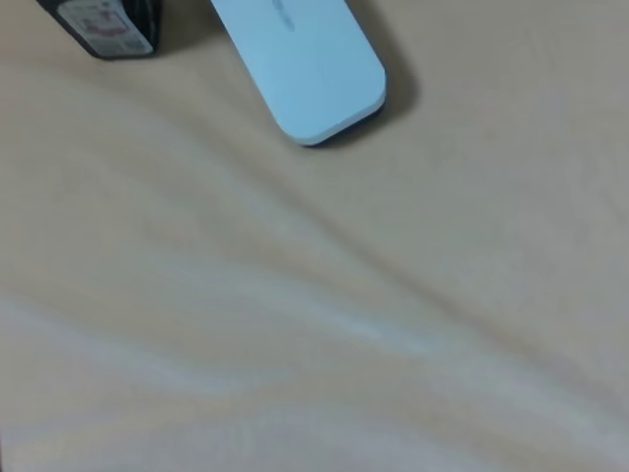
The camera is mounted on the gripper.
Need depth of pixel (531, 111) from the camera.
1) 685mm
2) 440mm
2
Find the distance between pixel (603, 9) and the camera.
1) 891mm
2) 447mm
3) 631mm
2
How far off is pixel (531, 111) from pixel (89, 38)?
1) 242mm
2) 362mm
1
